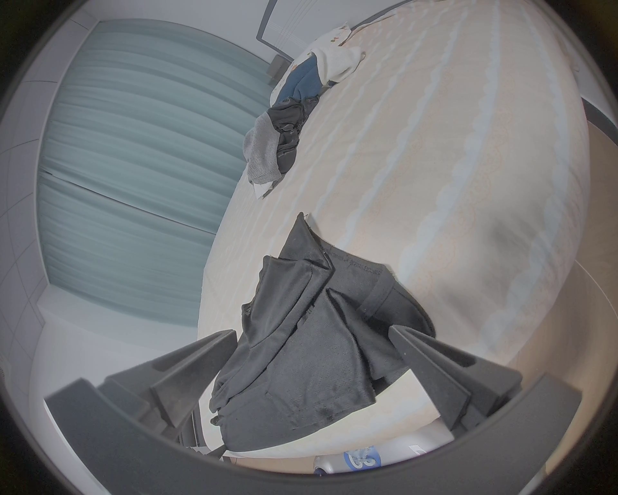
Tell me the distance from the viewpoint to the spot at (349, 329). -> 0.127 m
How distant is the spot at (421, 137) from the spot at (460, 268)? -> 0.130 m
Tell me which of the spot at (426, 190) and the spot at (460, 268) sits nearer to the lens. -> the spot at (460, 268)
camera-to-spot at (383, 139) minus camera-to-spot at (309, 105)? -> -0.224 m
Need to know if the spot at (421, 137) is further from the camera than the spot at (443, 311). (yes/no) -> yes
